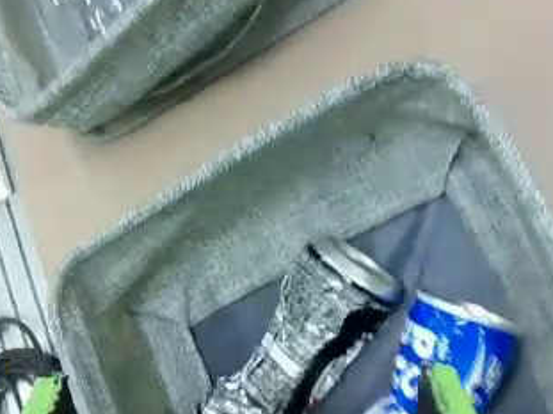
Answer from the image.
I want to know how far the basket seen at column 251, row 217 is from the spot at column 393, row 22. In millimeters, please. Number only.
134

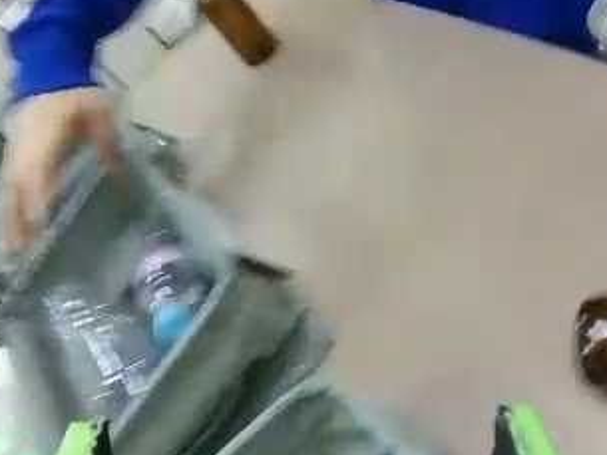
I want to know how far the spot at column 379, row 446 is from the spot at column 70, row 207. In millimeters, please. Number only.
414

